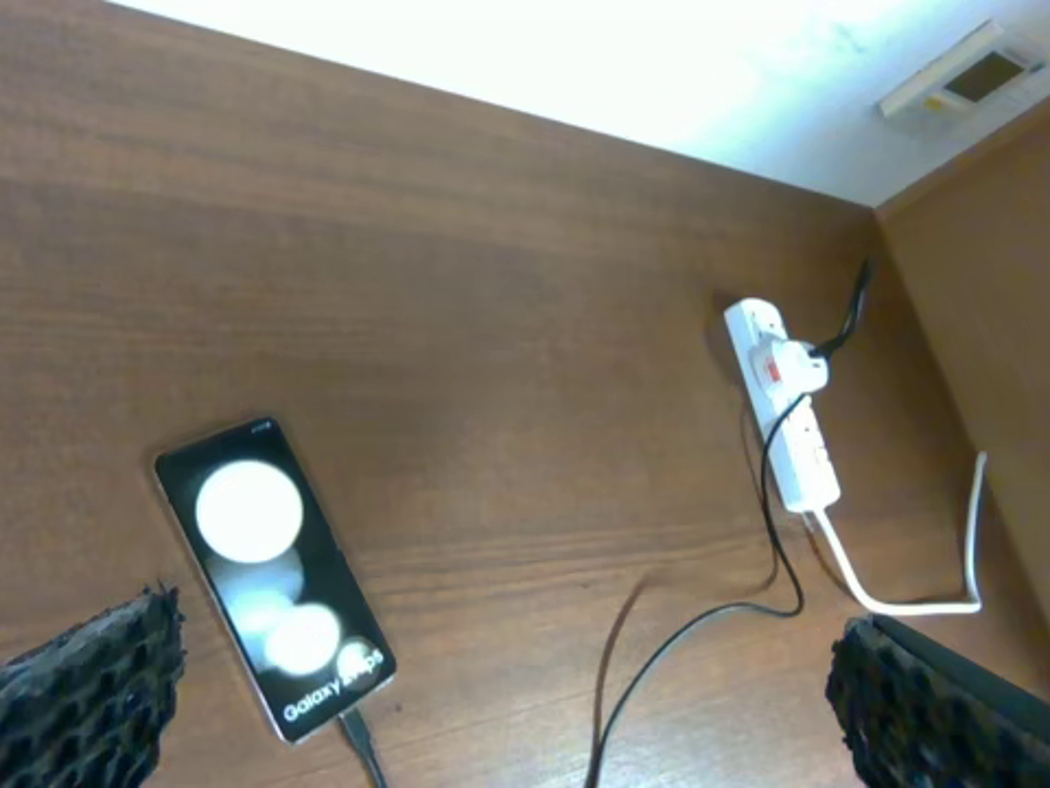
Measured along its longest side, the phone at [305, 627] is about 163 millimetres.
